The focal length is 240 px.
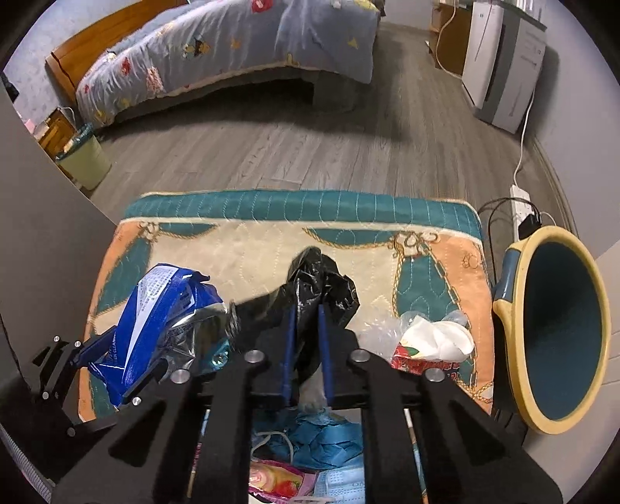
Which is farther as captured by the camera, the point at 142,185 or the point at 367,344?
the point at 142,185

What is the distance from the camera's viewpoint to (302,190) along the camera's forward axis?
26.4 centimetres

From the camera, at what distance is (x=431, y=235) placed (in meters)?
0.217

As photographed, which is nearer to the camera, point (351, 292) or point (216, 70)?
point (351, 292)

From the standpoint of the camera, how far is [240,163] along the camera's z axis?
2.205 ft

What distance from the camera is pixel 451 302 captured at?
0.635 feet

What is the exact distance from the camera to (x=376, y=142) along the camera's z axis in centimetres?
65.1

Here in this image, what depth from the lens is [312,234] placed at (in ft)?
0.799

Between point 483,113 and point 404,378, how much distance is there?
44.66 inches

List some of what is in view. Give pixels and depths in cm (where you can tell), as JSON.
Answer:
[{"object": "bin", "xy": [558, 333]}, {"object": "black plastic bag", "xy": [314, 287], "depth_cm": 12.4}]

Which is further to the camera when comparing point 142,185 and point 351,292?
point 142,185

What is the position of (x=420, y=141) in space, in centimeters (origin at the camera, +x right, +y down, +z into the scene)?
(36.5, -36.3, 64.3)

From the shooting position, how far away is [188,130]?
32.70 inches

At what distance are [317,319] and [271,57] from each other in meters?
0.812

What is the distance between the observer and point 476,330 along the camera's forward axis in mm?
175

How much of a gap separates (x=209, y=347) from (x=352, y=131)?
72.7cm

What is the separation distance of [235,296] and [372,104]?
0.876m

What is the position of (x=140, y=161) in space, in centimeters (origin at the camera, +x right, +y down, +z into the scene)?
(-73.1, -40.6, 80.2)
